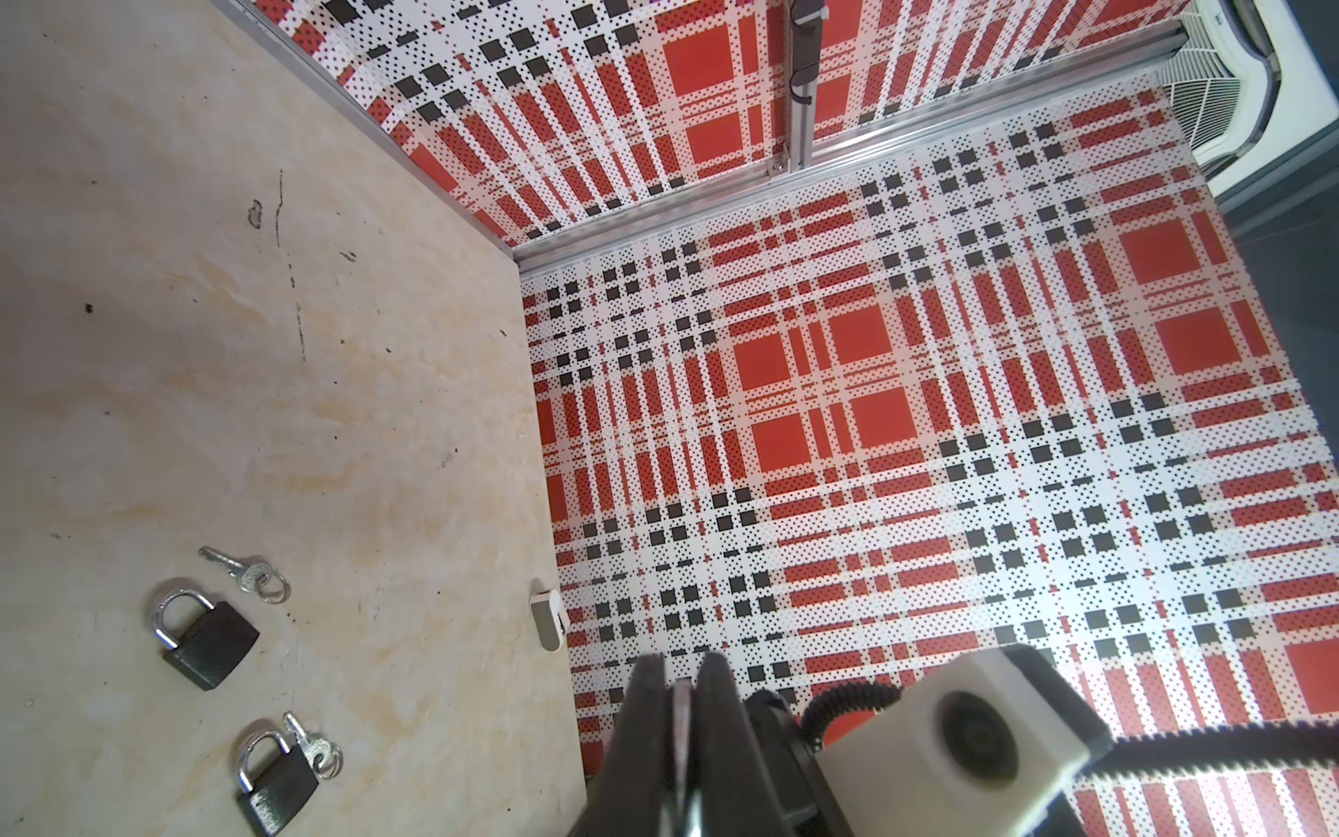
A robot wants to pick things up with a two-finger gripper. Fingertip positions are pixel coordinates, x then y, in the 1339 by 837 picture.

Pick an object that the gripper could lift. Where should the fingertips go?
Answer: [[170, 614], [244, 674]]

